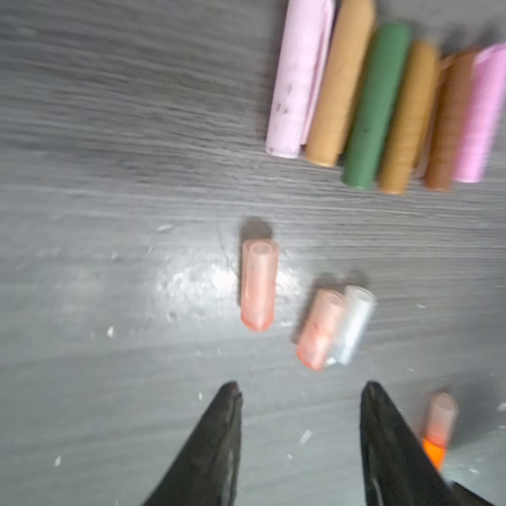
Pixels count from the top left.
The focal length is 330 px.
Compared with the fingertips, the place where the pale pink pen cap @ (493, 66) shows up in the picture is higher.
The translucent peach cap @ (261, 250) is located 0.06 m from the end effector's fingertips.
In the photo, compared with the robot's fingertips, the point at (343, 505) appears lower.
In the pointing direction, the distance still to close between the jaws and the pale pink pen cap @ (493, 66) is 0.09 m.
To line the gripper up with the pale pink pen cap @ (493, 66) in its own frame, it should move 0.09 m to the right and 0.08 m up.
